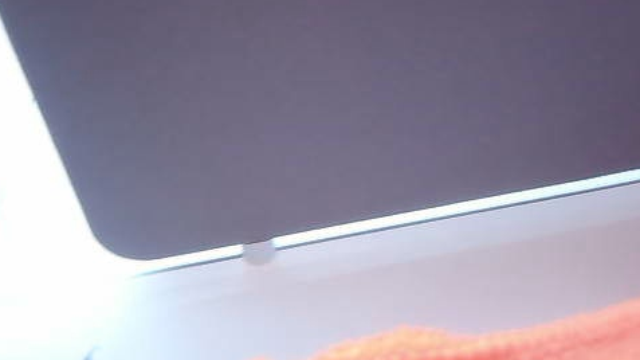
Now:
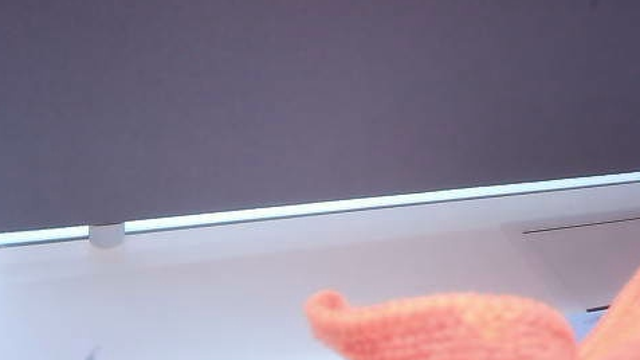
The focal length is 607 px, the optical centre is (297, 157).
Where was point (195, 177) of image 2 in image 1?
[335, 187]
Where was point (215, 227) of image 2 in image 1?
[364, 235]
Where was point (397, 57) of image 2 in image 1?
[538, 31]
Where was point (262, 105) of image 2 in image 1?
[393, 105]
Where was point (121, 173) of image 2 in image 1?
[263, 191]
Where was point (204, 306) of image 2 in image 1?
[359, 317]
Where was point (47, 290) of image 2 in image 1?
[210, 309]
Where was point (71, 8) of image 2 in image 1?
[195, 40]
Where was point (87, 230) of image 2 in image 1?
[241, 248]
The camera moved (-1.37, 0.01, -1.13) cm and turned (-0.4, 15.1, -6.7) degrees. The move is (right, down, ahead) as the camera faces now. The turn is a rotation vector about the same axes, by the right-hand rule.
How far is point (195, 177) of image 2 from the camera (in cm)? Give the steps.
Match in image 1: (335, 187)
Lens distortion: small
Corrected for the turn = (335, 187) rotated by (0.4, -15.1, 6.7) degrees = (170, 178)
Parallax in x = 170 - 195 = -25 px
Pixels from centre = 170 - 297 = -127 px
Depth = (focal length × move right - pixels from centre × move ahead) / parallax = (607 × (-1.37) - (-127) × (-1.13)) / (-25) = (-831.59 - 143.51) / (-25) = -975.1 / (-25) = 39.0 cm
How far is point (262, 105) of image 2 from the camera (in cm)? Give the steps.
Match in image 1: (393, 105)
Lens distortion: small
Corrected for the turn = (393, 105) rotated by (0.4, -15.1, 6.7) degrees = (238, 103)
Parallax in x = 238 - 262 = -24 px
Pixels from centre = 238 - 297 = -59 px
Depth = (focal length × move right - pixels from centre × move ahead) / parallax = (607 × (-1.37) - (-59) × (-1.13)) / (-24) = (-831.59 - 66.67) / (-24) = -898.26 / (-24) = 37.4 cm
